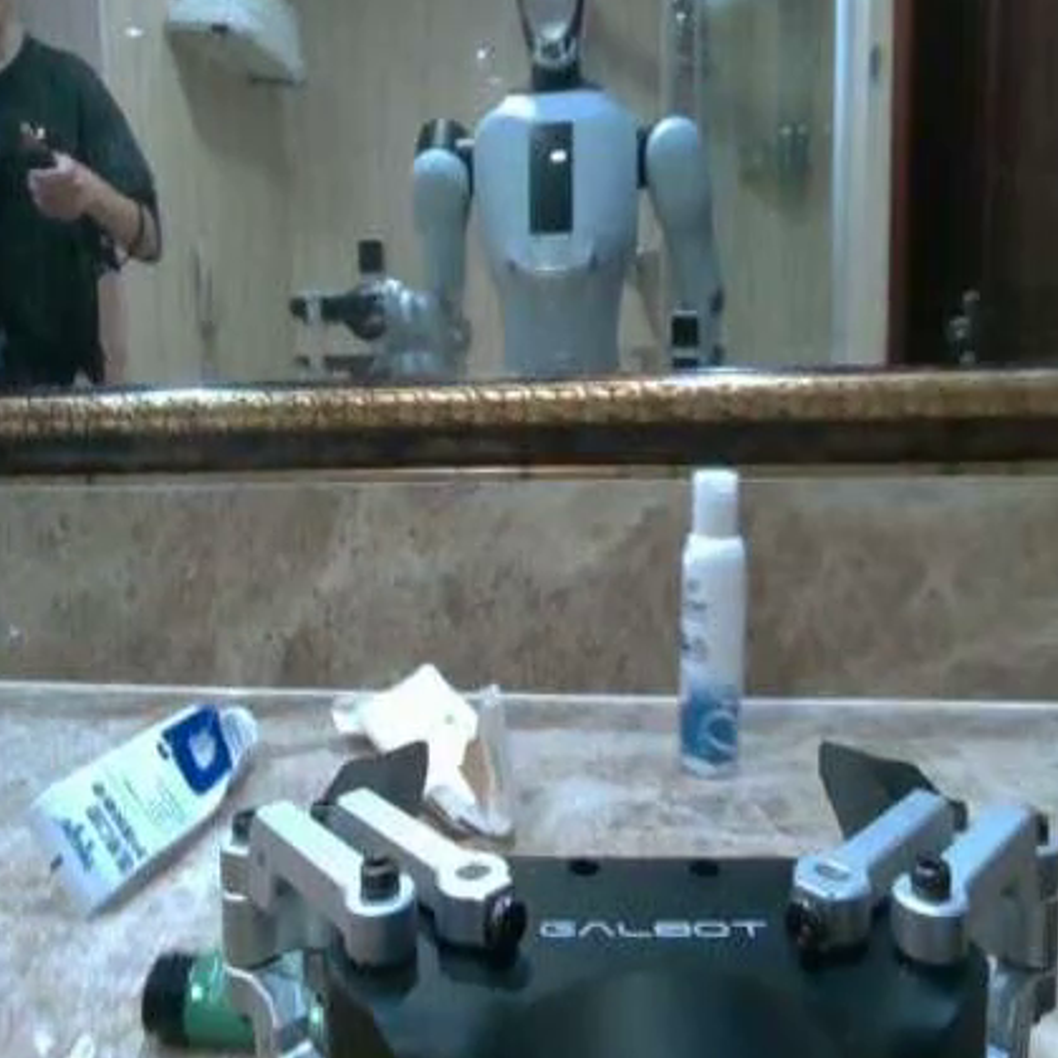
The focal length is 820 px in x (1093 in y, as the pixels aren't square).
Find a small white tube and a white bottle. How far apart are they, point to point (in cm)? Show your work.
Small white tube: pixel (117, 816), depth ≈ 42.1 cm
White bottle: pixel (713, 556), depth ≈ 49.0 cm
Difference in the image plane ≈ 33.2 cm
Depth difference = 49.0 - 42.1 = 6.9 cm
Total distance = √(difference in the image plane² + depth difference²) = √(33.2² + 6.9²) = 33.9 cm
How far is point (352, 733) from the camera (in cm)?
55.5
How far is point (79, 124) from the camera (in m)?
1.605
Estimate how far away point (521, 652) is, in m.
0.612
